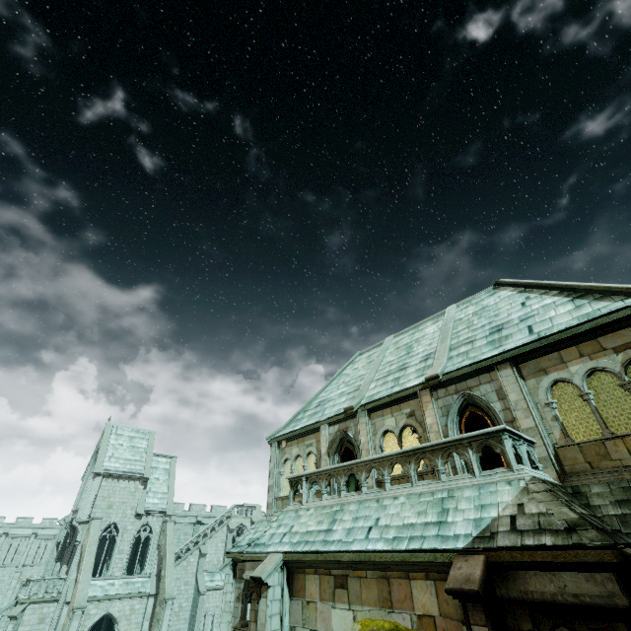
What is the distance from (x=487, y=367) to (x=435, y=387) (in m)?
2.20

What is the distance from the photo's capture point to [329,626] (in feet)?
28.9

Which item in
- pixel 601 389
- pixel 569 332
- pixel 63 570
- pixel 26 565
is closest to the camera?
pixel 569 332

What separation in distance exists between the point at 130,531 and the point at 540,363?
3946 centimetres

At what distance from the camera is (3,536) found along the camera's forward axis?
161 feet

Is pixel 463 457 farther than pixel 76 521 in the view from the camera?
No

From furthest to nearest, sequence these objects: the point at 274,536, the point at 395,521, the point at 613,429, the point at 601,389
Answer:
1. the point at 601,389
2. the point at 613,429
3. the point at 274,536
4. the point at 395,521

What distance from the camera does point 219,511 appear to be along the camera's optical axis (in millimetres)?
44750

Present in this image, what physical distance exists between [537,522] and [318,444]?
11200mm

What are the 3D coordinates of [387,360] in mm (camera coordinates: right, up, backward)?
(4124, -2553, -17953)

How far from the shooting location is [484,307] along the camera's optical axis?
15.7 meters

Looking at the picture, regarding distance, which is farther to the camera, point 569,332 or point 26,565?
point 26,565

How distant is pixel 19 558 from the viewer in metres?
49.6

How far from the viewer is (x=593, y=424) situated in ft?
60.2

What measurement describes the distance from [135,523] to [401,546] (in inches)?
1404

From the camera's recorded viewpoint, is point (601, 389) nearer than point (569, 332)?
No

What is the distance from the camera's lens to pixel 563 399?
1998 centimetres

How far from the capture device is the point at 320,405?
754 inches

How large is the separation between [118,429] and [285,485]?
28740 mm

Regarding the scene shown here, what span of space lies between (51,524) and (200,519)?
127 feet

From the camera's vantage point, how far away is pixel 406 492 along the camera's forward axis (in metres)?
9.48

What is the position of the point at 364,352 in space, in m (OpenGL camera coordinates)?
(3.44, -2.61, -22.23)

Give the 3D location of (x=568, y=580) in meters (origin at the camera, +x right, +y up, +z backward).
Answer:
(4.58, -4.79, -5.71)
